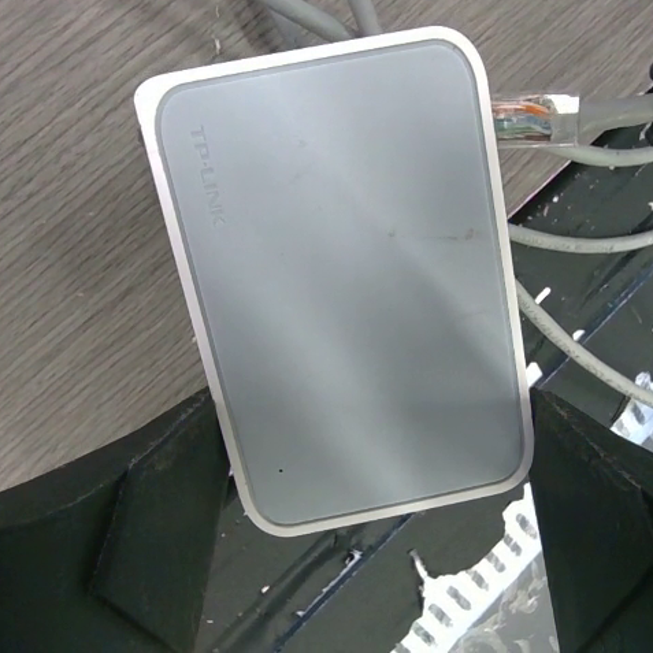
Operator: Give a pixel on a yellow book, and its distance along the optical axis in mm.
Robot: No yellow book in view.
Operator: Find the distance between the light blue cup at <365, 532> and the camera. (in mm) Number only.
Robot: Not in view.
